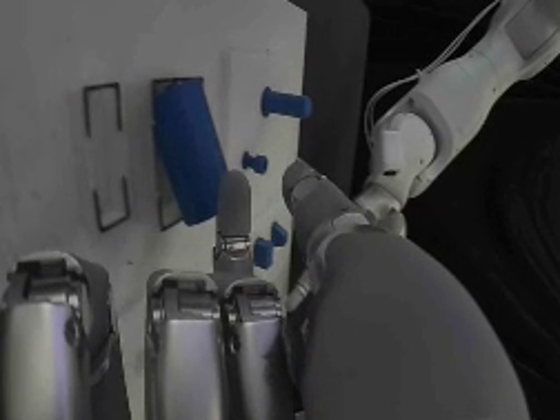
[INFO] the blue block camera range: 142 mm
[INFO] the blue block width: 33 mm
